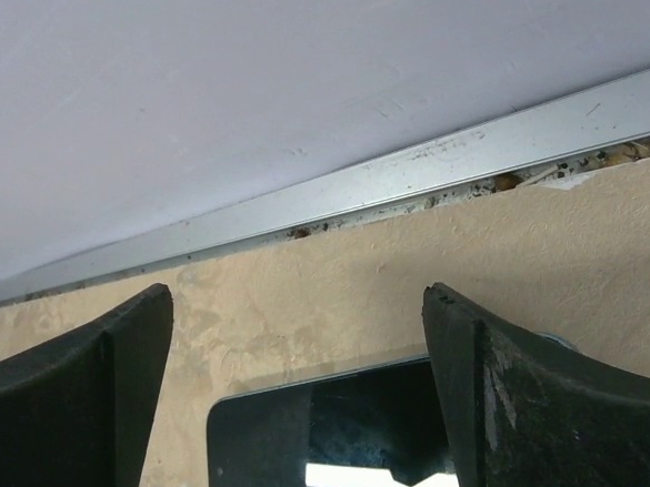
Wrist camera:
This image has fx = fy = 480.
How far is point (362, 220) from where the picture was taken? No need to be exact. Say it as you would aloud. nineteen centimetres
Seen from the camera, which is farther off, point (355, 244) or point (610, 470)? point (355, 244)
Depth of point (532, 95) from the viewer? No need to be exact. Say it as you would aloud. fifteen centimetres
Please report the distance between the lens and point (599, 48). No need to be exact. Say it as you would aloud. thirteen centimetres
